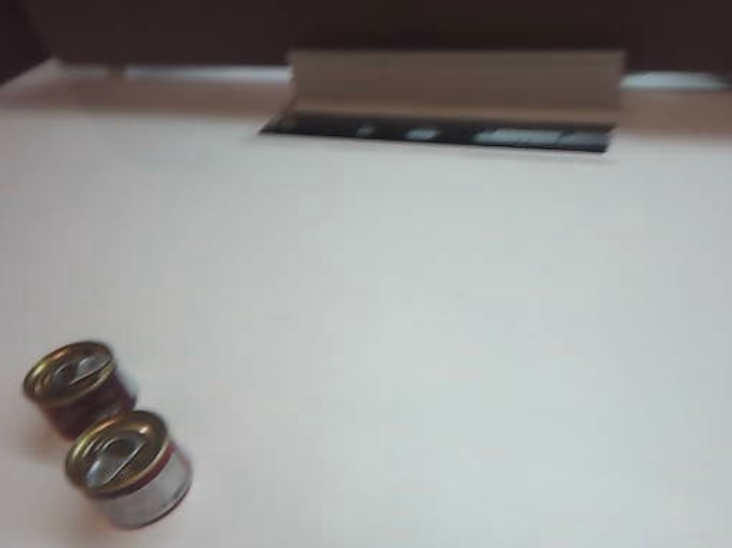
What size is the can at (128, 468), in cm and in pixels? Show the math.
Real span ≈ 6.3 cm
Endpoints: (99, 424), (161, 517)
Apparent span = √((161 − 99)² + (517 − 424)²) = 112 px
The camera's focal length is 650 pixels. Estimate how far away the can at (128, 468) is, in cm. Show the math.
Depth = focal length × real span ÷ apparent span = 650 × 6.3 ÷ 112 = 36.6 cm
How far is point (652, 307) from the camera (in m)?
0.431
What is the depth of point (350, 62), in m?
0.729
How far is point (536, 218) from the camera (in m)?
0.529
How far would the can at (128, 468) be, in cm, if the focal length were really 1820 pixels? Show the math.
Depth = focal length × real span ÷ apparent span = 1820 × 6.3 ÷ 112 = 102.4 cm
